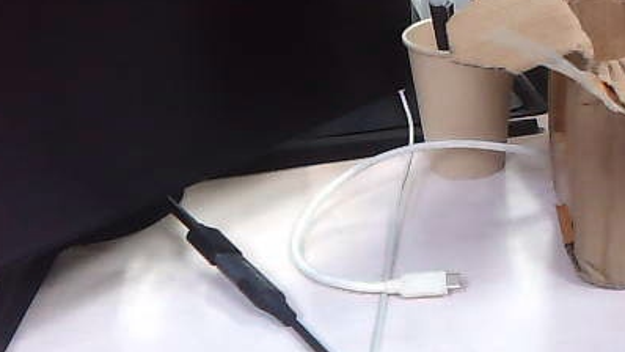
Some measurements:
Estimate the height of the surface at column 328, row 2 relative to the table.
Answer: 120 millimetres
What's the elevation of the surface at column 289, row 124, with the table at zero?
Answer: 51 millimetres
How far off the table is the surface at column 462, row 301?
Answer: 0 millimetres
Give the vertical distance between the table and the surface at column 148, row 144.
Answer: 72 millimetres
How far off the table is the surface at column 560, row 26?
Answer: 137 millimetres
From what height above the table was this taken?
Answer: 232 millimetres
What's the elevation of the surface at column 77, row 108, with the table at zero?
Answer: 104 millimetres
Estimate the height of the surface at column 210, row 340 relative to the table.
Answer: 0 millimetres
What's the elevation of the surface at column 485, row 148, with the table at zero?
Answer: 26 millimetres
